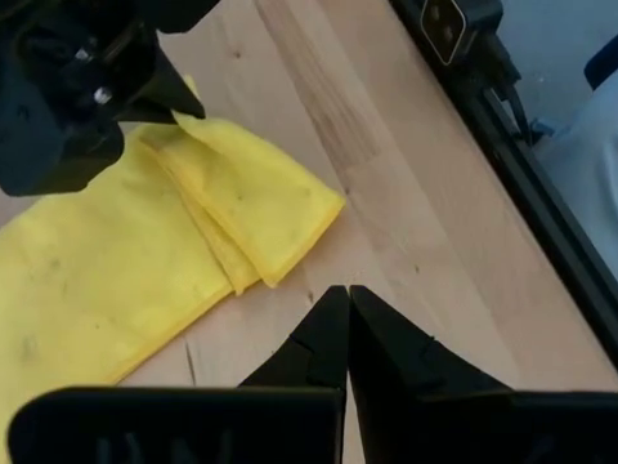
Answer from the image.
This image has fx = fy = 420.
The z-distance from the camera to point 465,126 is 11.4 inches.
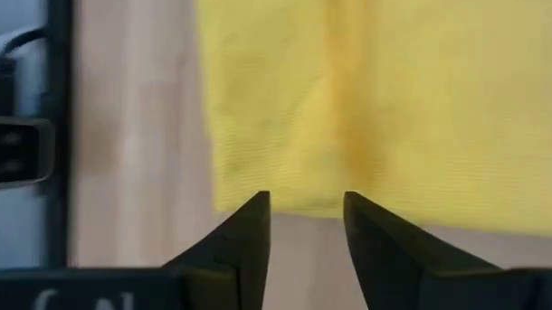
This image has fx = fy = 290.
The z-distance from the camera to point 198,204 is 7.5 inches.
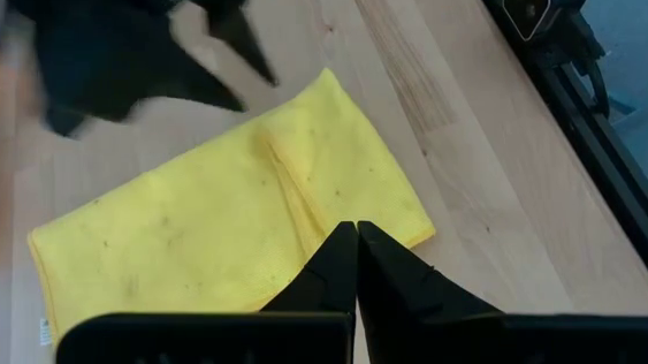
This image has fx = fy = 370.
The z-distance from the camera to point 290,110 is 11.8 inches.
